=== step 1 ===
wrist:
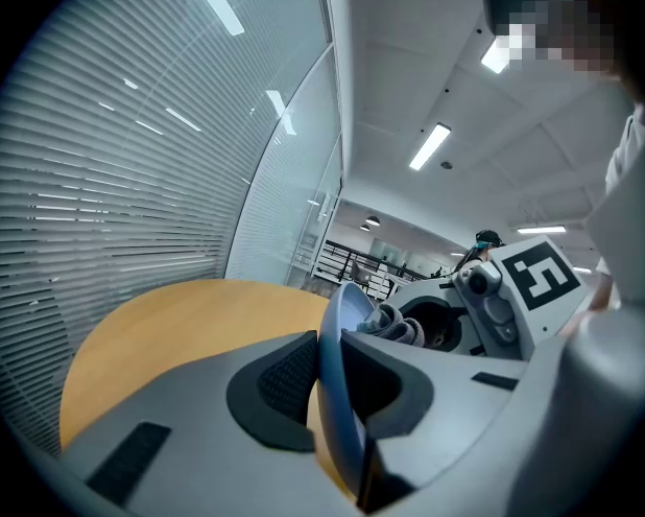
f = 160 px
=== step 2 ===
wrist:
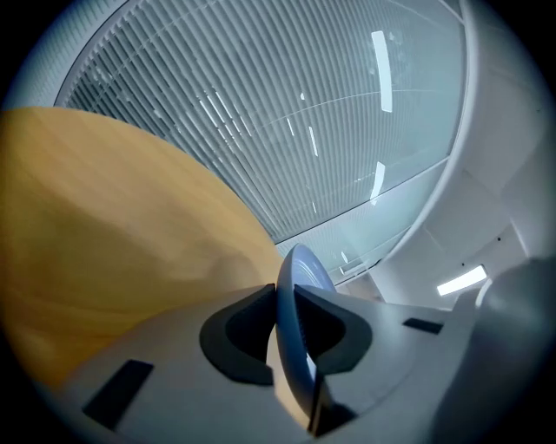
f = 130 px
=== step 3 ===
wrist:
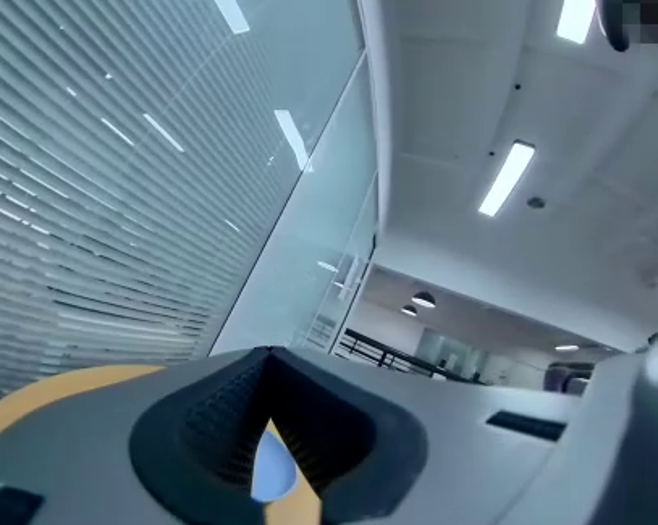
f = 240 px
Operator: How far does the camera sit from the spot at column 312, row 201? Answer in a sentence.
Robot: From where the picture was taken, the spot at column 312, row 201 is about 108 centimetres away.
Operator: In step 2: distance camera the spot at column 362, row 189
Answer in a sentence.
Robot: The distance from the camera to the spot at column 362, row 189 is 61 centimetres.
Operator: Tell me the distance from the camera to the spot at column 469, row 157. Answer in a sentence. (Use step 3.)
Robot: The distance between the lens and the spot at column 469, row 157 is 309 centimetres.
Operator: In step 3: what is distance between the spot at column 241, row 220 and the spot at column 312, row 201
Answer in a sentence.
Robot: The distance separating the spot at column 241, row 220 and the spot at column 312, row 201 is roughly 46 centimetres.
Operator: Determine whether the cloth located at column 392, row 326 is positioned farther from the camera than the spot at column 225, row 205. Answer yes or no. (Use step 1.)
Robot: No
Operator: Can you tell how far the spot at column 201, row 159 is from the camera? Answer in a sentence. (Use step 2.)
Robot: The range from the camera to the spot at column 201, row 159 is 33 centimetres.
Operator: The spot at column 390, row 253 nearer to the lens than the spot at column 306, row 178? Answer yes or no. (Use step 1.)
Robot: No
